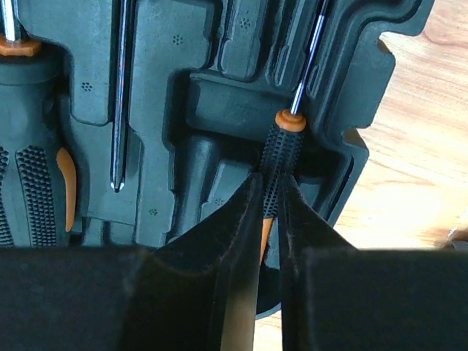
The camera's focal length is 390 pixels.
> Looking at this photo, what's the depth of the small screwdriver at column 283, row 149?
[A] 10 inches
[B] 20 inches
[C] 6 inches
[D] 3 inches
[C]
> Tell me if the tool tip is pointed at the small screwdriver at column 283, row 149 with no more than 1.2 inches of miss.
[A] Yes
[B] No
[A]
